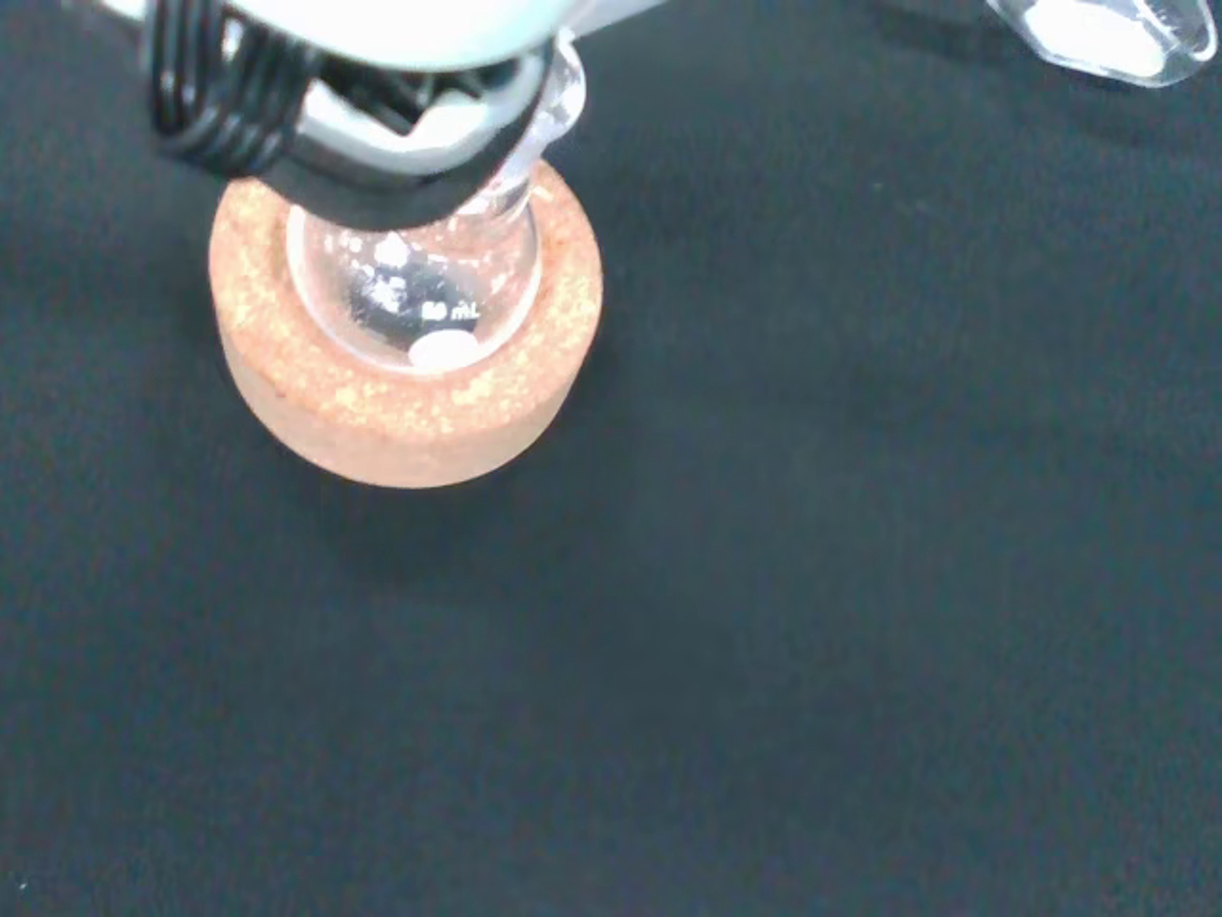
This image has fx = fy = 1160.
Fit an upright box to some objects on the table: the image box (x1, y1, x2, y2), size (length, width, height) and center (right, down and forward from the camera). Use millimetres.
- cork ring stand: [210, 162, 601, 489]; [76, 59, 31]; [-41, -25, 246] mm

